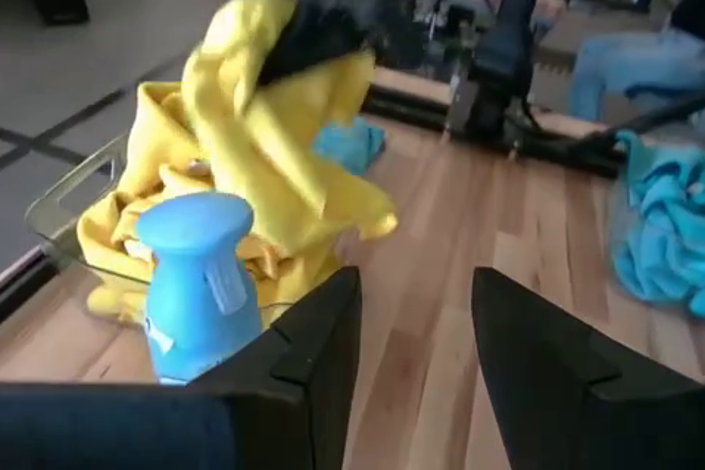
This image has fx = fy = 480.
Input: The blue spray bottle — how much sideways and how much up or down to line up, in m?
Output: left 0.089 metres and down 0.063 metres
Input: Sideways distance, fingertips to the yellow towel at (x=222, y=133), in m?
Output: left 0.119 metres
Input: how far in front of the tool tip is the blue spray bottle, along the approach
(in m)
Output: 0.088 metres
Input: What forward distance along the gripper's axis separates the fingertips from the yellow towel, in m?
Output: 0.232 metres
